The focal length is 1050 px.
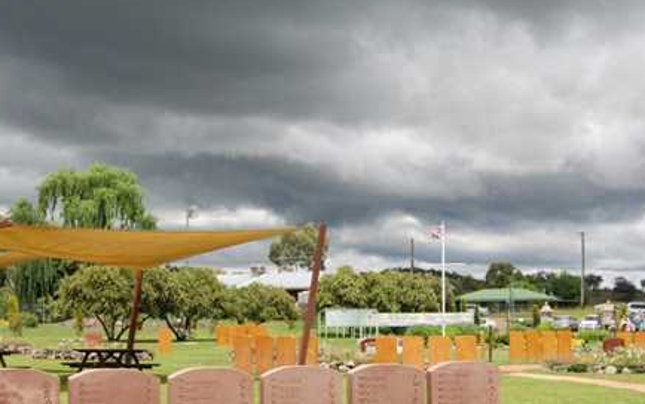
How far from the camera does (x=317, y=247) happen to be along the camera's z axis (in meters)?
12.2

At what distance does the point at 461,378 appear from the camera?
25.3ft

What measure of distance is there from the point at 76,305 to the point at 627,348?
18188 mm

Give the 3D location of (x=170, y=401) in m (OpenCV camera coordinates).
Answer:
(-0.96, 1.26, 6.48)

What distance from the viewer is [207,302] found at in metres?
41.7

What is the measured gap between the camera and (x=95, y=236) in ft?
49.5

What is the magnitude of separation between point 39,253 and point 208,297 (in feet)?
79.2

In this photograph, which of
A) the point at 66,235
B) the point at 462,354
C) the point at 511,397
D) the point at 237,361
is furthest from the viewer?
the point at 462,354

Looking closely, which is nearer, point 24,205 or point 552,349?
point 552,349

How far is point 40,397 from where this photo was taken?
6.30 m

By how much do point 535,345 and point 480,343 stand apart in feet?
11.4

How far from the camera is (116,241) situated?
15.6 metres

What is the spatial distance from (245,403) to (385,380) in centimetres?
108

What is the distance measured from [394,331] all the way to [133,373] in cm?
4089

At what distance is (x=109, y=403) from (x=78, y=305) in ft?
99.2

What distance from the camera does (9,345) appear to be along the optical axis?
3112cm

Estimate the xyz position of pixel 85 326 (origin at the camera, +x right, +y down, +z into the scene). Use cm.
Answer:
(-914, 478, 3967)

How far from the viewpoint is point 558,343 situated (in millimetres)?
29202

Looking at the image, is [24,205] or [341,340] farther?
[24,205]

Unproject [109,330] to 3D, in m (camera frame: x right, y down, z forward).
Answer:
(-7.83, 4.72, 37.82)

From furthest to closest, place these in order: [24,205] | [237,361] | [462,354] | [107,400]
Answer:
1. [24,205]
2. [462,354]
3. [237,361]
4. [107,400]

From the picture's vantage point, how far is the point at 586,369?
2631cm

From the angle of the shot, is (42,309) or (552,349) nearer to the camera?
(552,349)
